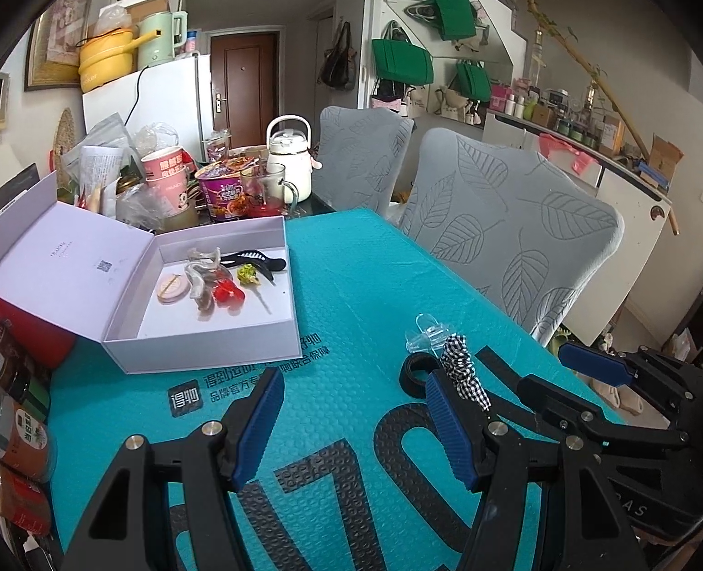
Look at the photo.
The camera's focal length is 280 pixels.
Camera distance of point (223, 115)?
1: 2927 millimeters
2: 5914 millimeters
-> 1
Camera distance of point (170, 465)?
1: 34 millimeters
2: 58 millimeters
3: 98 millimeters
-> 2
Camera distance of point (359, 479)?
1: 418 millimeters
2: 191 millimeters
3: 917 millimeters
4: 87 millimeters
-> 2
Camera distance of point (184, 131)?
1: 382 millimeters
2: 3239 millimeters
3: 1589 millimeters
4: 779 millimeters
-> 4
